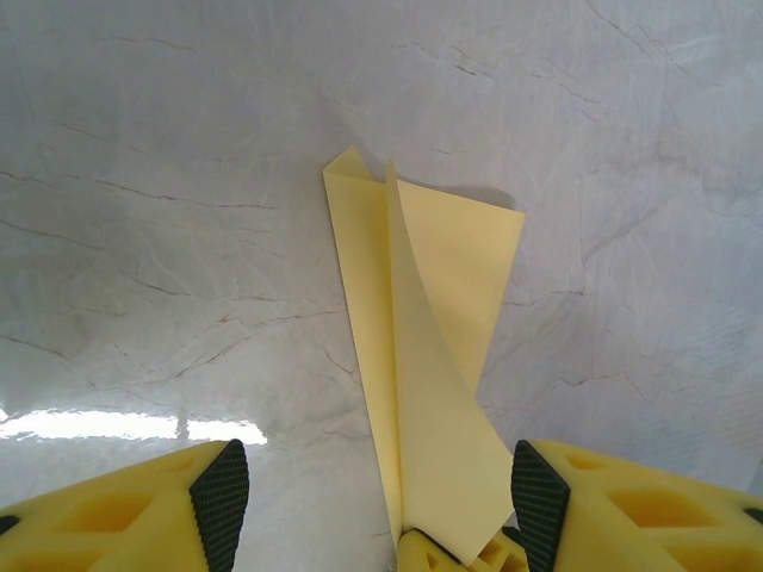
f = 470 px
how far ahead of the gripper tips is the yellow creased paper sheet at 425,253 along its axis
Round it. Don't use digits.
Eight centimetres.
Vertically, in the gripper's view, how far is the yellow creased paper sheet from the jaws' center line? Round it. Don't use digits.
Up: one centimetre.
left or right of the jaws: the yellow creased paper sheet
Right.
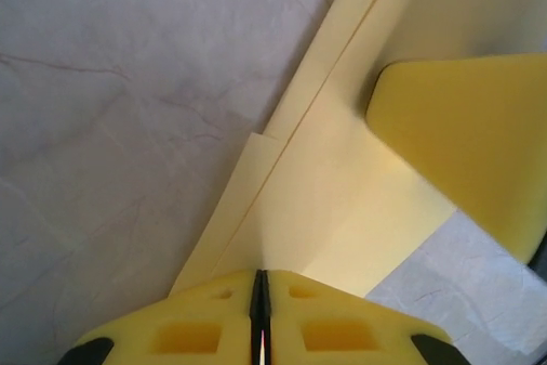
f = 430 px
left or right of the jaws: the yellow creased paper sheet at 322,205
Right.
